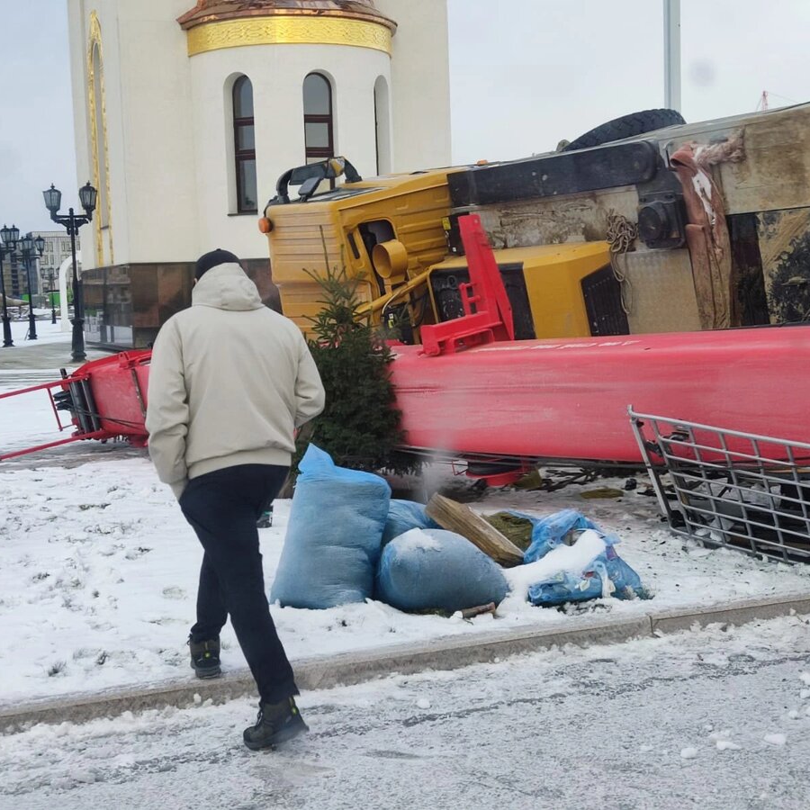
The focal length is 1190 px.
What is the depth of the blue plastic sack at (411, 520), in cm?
596.9
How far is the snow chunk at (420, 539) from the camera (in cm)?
535.9
